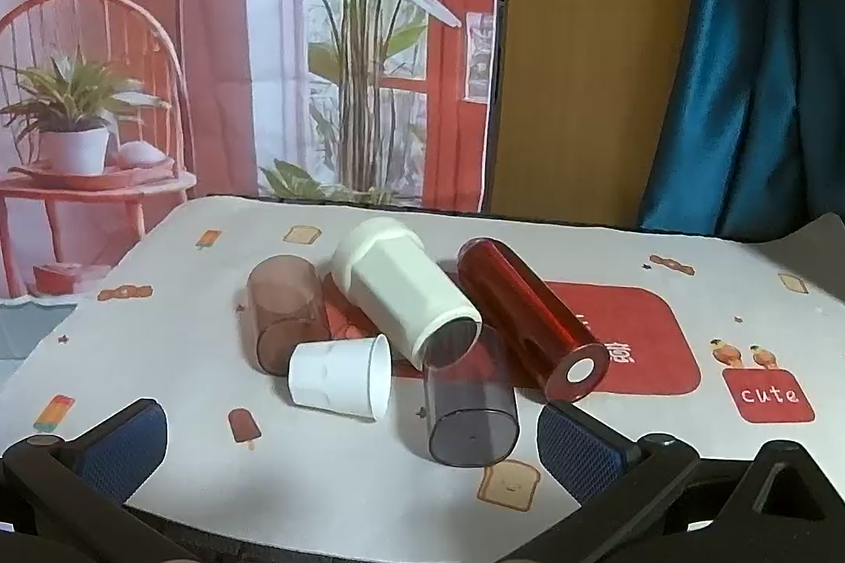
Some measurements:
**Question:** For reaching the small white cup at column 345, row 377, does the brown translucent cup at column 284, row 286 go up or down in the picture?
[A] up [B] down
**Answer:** [B] down

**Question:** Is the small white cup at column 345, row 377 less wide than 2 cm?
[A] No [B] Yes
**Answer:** [A] No

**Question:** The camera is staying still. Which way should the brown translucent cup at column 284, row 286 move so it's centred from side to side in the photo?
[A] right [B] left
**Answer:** [A] right

